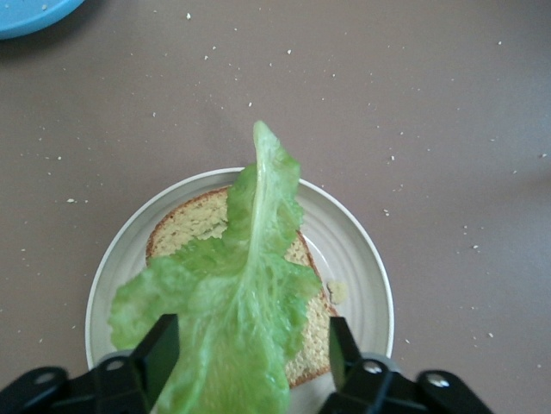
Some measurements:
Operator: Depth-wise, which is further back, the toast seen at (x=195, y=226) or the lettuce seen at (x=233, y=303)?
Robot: toast
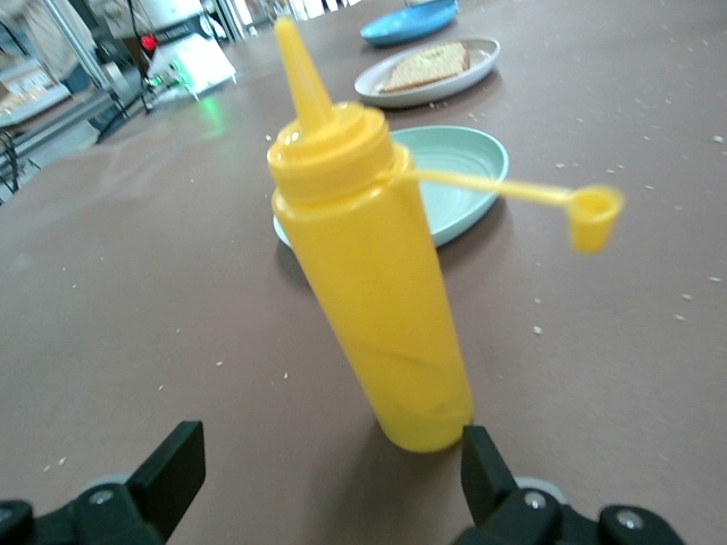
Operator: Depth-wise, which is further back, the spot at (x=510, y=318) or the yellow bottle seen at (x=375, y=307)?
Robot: spot at (x=510, y=318)
